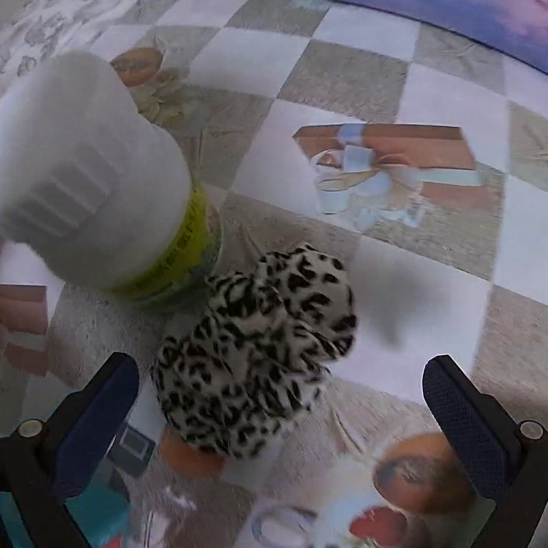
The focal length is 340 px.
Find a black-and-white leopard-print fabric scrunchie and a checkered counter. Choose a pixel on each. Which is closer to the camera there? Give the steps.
Black-and-white leopard-print fabric scrunchie: at (254, 352), depth ≈ 10.2 cm
Checkered counter: at (412, 44), depth ≈ 18.3 cm
Depths: 10.2 < 18.3
Closer: black-and-white leopard-print fabric scrunchie
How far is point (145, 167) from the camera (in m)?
0.079
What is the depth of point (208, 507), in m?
0.117
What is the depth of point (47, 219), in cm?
6.0
